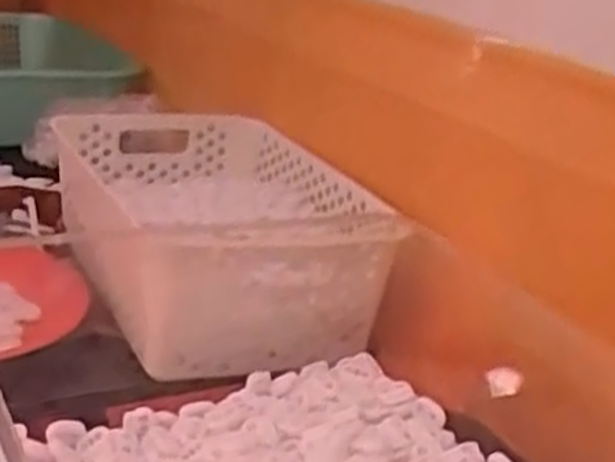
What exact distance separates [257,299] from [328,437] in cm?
15.7

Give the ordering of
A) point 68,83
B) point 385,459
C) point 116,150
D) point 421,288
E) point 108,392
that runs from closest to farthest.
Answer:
1. point 385,459
2. point 108,392
3. point 421,288
4. point 116,150
5. point 68,83

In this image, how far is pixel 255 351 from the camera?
2.191 feet

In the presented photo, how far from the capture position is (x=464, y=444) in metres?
0.530

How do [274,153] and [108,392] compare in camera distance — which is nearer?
[108,392]

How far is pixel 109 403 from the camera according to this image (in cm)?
61.8

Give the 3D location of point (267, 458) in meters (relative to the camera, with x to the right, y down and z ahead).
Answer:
(-0.021, 0.119, 0.500)

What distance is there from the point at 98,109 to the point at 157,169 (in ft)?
0.256

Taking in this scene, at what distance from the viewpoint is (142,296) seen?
0.649 metres

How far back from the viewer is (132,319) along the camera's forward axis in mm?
655

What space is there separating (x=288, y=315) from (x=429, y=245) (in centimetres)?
10.9

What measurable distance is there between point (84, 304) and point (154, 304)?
7.0 cm

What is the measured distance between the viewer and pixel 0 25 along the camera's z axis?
1307 millimetres

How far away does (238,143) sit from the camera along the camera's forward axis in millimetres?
925

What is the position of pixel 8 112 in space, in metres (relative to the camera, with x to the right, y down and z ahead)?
(-0.329, -0.132, 1.031)

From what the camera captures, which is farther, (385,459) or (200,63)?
(200,63)

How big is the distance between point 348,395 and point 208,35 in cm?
75.8

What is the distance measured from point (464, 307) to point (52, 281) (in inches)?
11.76

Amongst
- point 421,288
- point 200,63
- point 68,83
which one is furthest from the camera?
point 200,63

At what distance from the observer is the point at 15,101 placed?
3.308 ft

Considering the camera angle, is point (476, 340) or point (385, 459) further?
point (476, 340)

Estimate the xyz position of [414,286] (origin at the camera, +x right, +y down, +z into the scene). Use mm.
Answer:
(76, 40, 686)

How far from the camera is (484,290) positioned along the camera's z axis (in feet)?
2.199
